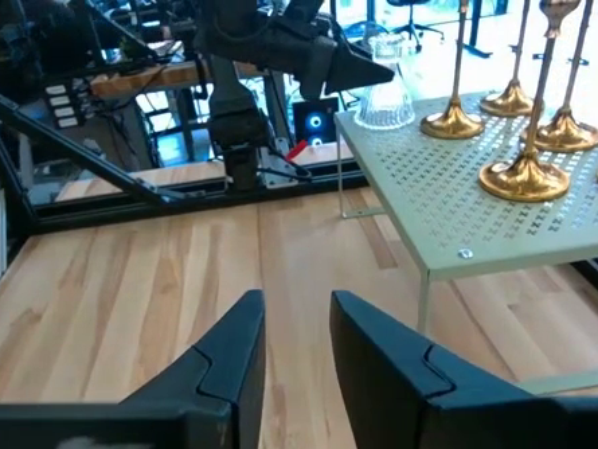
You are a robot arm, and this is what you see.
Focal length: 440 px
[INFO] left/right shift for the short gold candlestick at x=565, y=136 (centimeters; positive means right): 26.3
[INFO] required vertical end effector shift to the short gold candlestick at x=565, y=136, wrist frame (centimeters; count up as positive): 0.5
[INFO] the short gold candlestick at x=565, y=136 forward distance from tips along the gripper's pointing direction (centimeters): 30.8
